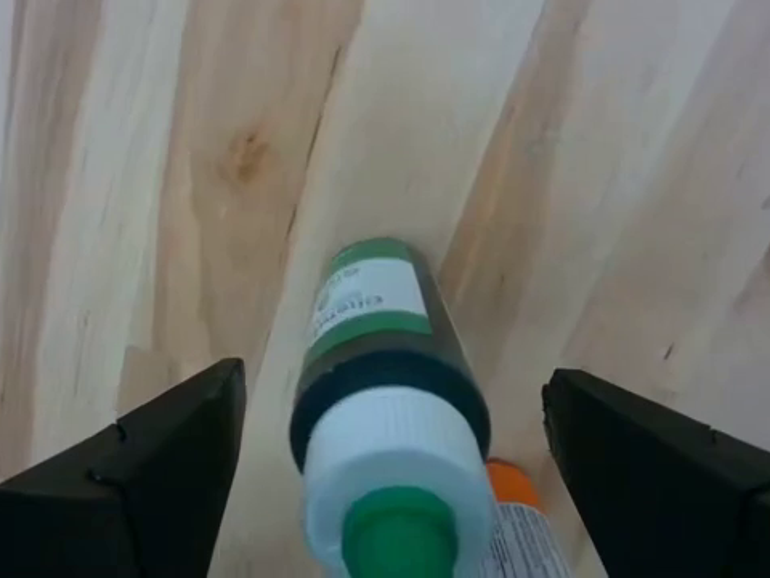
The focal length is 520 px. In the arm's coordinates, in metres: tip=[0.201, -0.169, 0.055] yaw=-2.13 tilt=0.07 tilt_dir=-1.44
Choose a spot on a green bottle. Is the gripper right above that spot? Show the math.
Green bottle: at (380, 378)
Spot straight below the gripper: (400, 384)
Gap right in the picture: about -0.008 m
Gap up in the picture: about 0.014 m
Picture right, in the arm's axes = (cos(yaw), sin(yaw)) = (cos(-2.13), sin(-2.13)) = (-0.531, -0.848)
Picture up, in the arm's axes = (-sin(yaw), cos(yaw)) = (0.848, -0.531)
Move = gap right * picture right + gap up * picture up = -0.008 * (-0.531, -0.848) + 0.014 * (0.848, -0.531) = (0.016, -0.001) m
New position = tip + move = (0.201, -0.169) + (0.016, -0.001) = (0.217, -0.170) m
Length of the move = sqrt(0.016^2 + (-0.001)^2) = 0.016 m
Lined up (within 0.02 m)? 0.016 < 0.02, so yes
